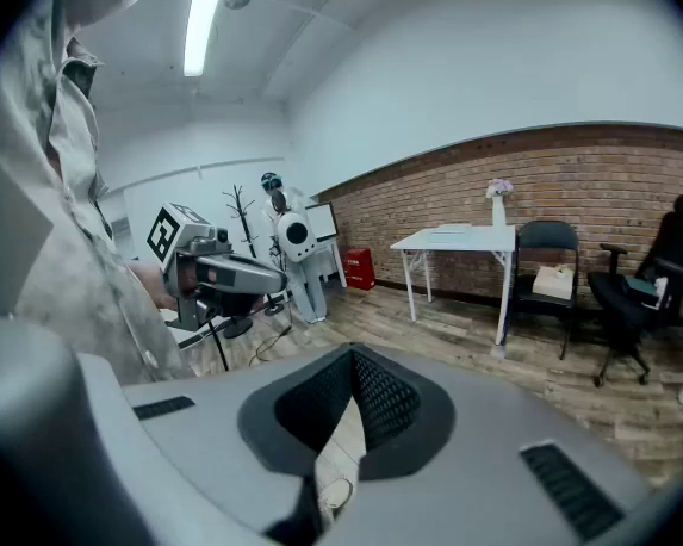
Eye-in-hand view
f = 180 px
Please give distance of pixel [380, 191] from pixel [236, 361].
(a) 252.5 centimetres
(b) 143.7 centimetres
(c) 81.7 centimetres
a
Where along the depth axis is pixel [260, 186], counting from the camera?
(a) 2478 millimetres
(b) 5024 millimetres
a
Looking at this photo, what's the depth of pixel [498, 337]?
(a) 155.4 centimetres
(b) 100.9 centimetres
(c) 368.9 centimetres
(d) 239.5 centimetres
b
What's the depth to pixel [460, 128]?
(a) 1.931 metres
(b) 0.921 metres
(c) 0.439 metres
b
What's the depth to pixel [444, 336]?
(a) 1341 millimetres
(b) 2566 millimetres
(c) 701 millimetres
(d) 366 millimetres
a
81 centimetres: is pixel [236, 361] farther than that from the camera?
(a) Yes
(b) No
a
